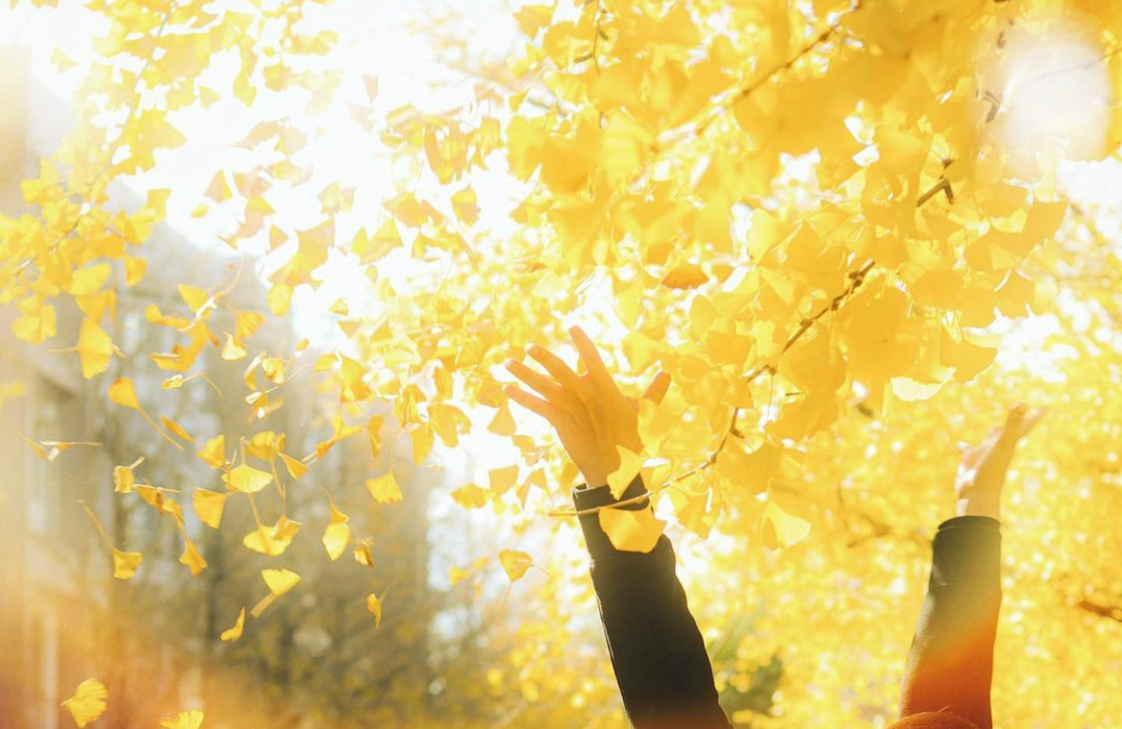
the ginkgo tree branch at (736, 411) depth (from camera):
1.47 m
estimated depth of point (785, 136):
1.20 m
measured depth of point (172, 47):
2.04 m
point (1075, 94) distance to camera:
1.30 m
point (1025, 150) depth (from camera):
1.34 m
